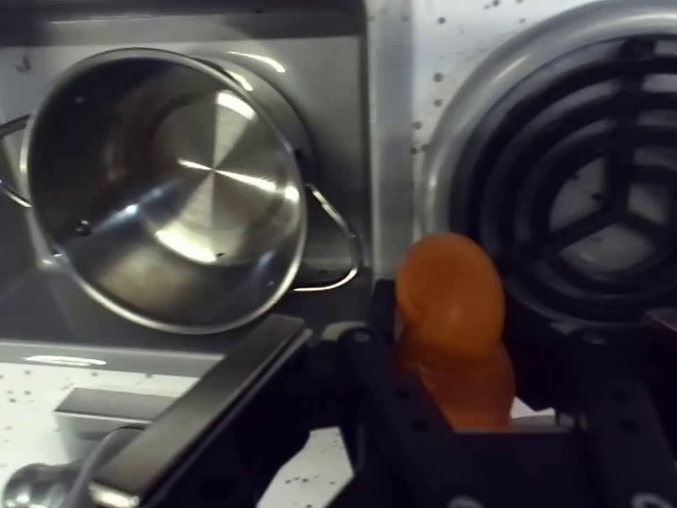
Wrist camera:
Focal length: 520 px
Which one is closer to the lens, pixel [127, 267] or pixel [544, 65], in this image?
pixel [544, 65]
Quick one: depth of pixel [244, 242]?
~276 mm
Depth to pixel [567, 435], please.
~87 mm
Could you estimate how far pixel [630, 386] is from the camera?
~96 mm
